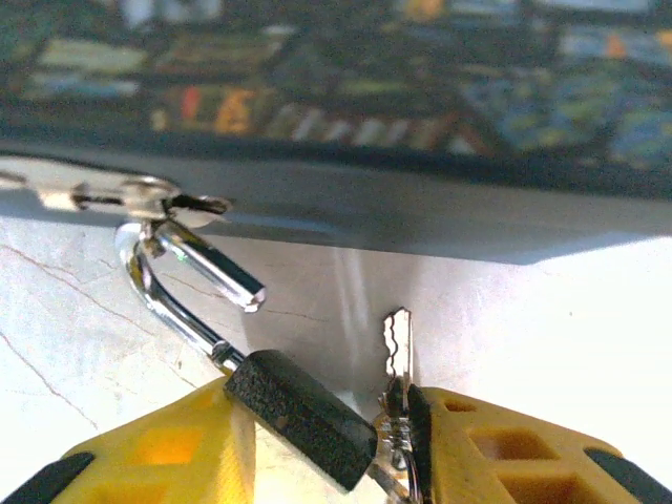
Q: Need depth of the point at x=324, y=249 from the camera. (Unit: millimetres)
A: 106 mm
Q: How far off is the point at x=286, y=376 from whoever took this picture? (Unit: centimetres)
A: 7.4 cm
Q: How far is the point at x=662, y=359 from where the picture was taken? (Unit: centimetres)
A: 10.1 cm
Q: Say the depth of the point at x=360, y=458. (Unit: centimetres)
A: 6.8 cm
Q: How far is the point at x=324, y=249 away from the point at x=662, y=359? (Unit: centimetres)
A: 8.8 cm
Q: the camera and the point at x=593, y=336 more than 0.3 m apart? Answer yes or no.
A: no
